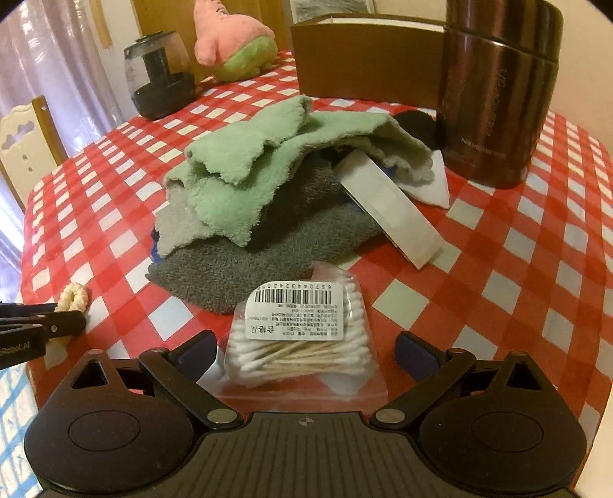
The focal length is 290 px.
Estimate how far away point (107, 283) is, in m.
0.201
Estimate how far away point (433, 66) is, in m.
0.271
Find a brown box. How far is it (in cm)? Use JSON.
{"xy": [388, 58], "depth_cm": 28.3}
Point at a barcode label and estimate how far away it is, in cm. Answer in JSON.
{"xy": [279, 310], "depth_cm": 14.0}
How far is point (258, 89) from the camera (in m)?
0.420
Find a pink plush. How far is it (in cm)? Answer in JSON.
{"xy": [222, 33], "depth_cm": 38.0}
